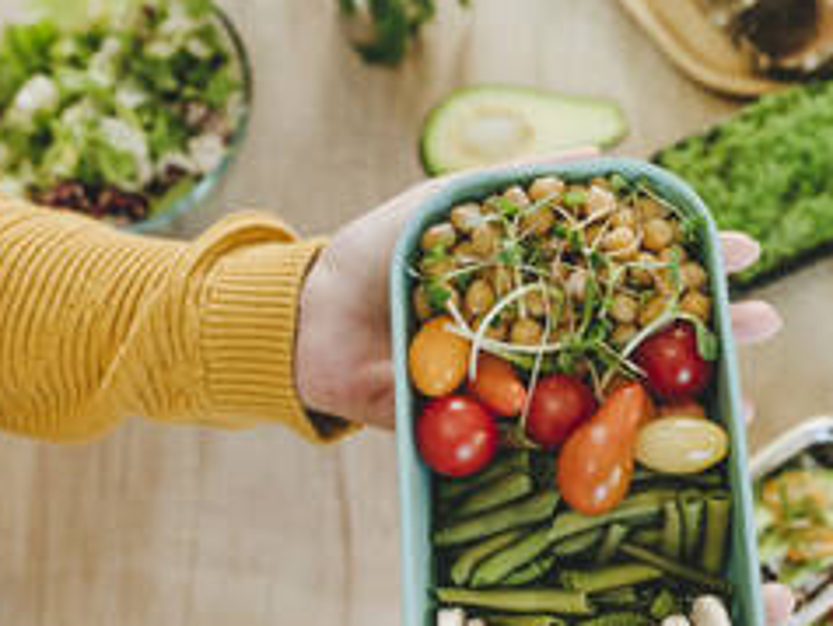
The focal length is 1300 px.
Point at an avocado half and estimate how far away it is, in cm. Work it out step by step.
Location: (512, 127)
Opposite edges: (421, 138), (621, 113)
Apparent span = sqrt((621 - 421)**2 + (138 - 113)**2) = 202 px
Real span ~ 10.2 cm
Distance from the camera = focal length * real span / apparent span = 1300 * 10.2 / 202 = 65.6 cm
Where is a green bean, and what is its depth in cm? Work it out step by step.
Location: (516, 599)
Opposite edges: (439, 596), (589, 603)
Apparent span = sqrt((589 - 439)**2 + (603 - 596)**2) = 150 px
Real span ~ 5.4 cm
Distance from the camera = focal length * real span / apparent span = 1300 * 5.4 / 150 = 46.8 cm
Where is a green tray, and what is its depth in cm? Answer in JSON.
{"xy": [418, 494], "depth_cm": 46.7}
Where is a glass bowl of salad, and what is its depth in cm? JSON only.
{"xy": [117, 96], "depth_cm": 61.8}
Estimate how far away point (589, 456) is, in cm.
45.9
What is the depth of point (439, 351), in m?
0.456
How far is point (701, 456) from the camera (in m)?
0.462
